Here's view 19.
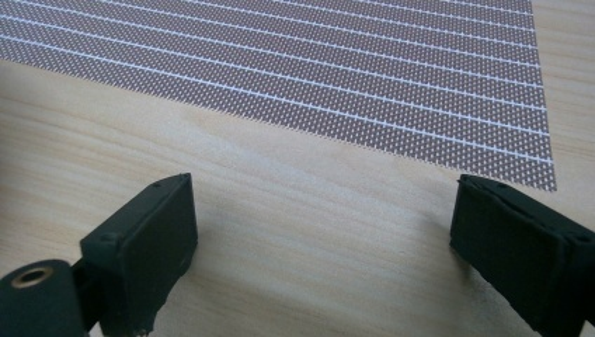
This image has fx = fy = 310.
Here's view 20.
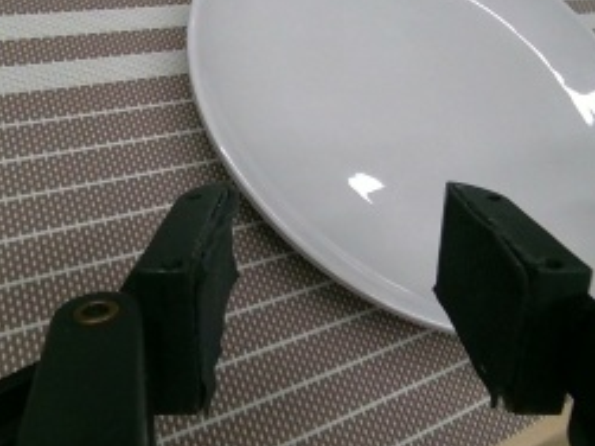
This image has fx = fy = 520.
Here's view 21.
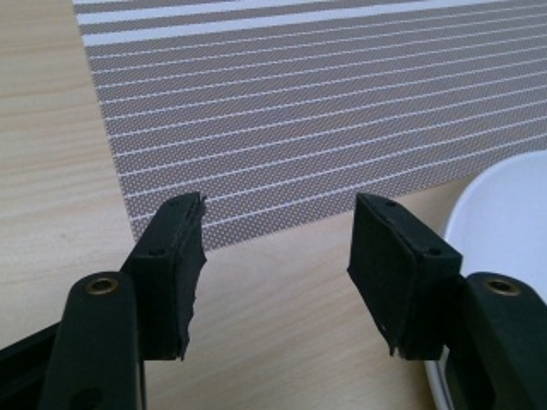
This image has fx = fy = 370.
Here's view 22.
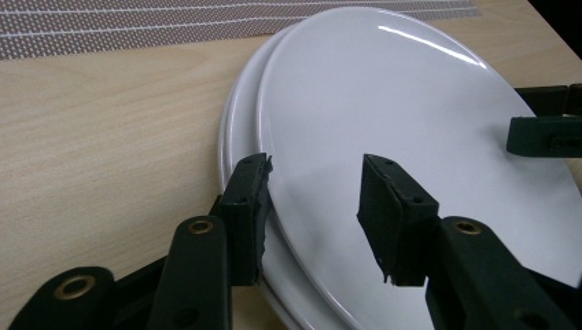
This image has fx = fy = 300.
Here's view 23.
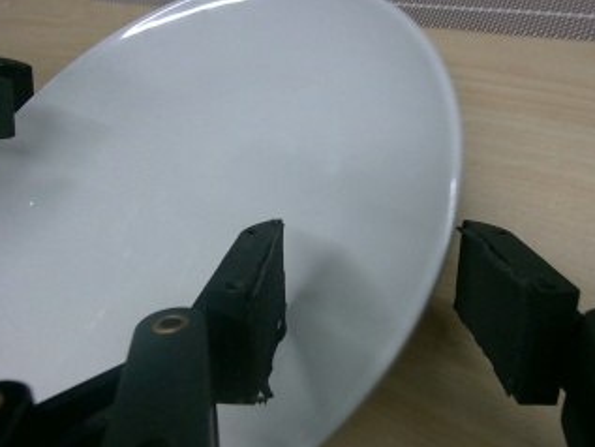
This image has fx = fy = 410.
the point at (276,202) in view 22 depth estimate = 3.8 inches
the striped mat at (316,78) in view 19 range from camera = 5.3 inches
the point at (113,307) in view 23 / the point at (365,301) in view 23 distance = 4.1 inches
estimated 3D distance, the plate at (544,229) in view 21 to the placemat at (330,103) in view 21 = 5.2 inches
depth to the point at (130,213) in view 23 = 7.1 inches
